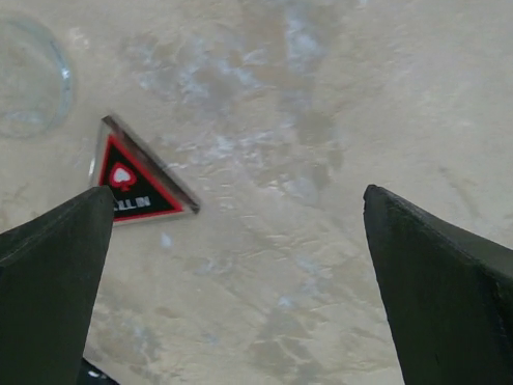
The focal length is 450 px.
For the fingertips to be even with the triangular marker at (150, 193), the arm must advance 0.063 m.
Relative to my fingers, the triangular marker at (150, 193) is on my left.
